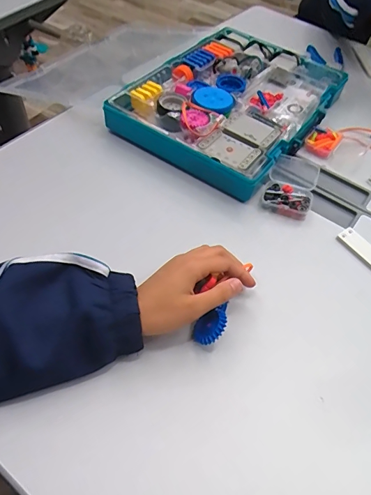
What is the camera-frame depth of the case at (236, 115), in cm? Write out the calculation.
Edges: (104, 119), (347, 77)
Actual size across the line of sight ≈ 39.6 cm
Size in the image = √((347 - 104)² + (119 - 77)²) = 247 px
Focal length ≈ 390 px
Distance = focal length · actual size / size in the image = 390 · 39.6 / 247 = 62.5 cm
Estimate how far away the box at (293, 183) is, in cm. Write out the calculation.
Edges: (299, 157), (281, 214)
Actual size across the line of sight ≈ 8.1 cm
Size in the image = √((299 - 281)² + (214 - 157)²) = 60 px
Distance = focal length · actual size / size in the image = 390 · 8.1 / 60 = 52.6 cm
